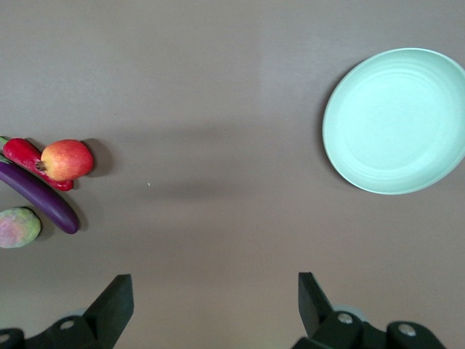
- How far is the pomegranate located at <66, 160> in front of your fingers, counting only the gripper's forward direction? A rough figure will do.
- 0.31 m
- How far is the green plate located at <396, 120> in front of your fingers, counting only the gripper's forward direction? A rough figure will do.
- 0.30 m
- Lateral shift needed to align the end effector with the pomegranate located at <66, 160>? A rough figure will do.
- Left 0.27 m
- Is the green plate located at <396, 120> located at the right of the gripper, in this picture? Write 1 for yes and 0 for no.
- 1
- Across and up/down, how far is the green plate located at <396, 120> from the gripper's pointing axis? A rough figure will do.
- Right 0.28 m / up 0.11 m
